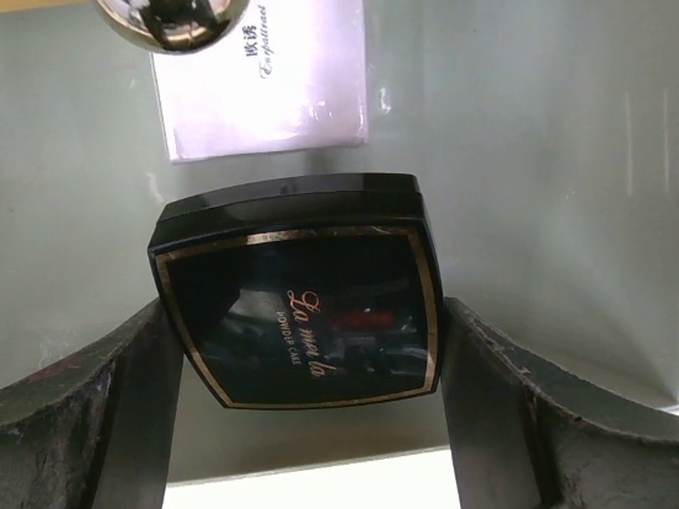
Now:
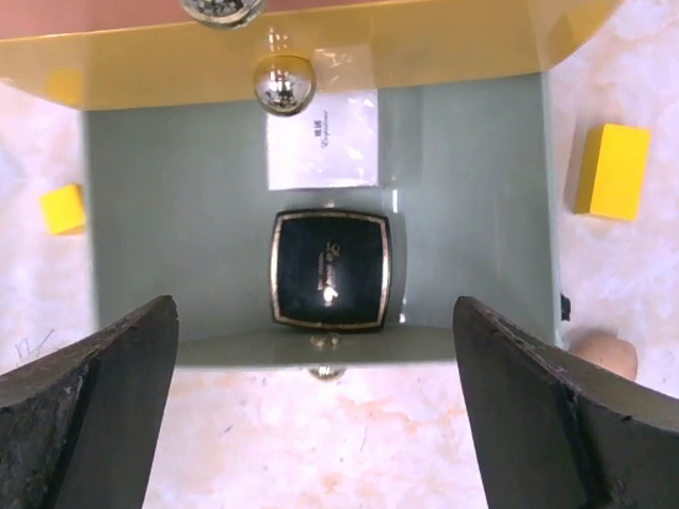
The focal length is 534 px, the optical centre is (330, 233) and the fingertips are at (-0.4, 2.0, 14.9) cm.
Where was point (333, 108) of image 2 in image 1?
[279, 0]
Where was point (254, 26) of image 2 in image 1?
out of view
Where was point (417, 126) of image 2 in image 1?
[416, 22]
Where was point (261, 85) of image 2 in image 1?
out of view
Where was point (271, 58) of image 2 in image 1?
out of view
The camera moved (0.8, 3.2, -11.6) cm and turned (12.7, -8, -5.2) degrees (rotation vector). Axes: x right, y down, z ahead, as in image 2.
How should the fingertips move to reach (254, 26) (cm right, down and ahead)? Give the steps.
In image 1: out of view, so can't triangulate
Depth ≈ 15.7 cm
Right of the camera = (x - centre x) × depth / focal length = (254 - 330) × 15.7 / 534 = -2.2 cm
Down from the camera = (y - centre y) × depth / focal length = (26 - 233) × 15.7 / 534 = -6.1 cm
Offset = (right, down, depth) - fingertips = (-2.2, -6.1, 15.7) - (-0.4, 2.0, 14.9) = (-1.8, -8.1, 0.8) cm
Would the fingertips close on that exact spot? no
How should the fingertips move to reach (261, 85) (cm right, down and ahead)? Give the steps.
In image 1: out of view, so can't triangulate
Depth ≈ 18.9 cm
Right of the camera = (x - centre x) × depth / focal length = (261 - 330) × 18.9 / 534 = -2.4 cm
Down from the camera = (y - centre y) × depth / focal length = (85 - 233) × 18.9 / 534 = -5.2 cm
Offset = (right, down, depth) - fingertips = (-2.4, -5.2, 18.9) - (-0.4, 2.0, 14.9) = (-2.0, -7.2, 4.0) cm
Would the fingertips close on that exact spot? no
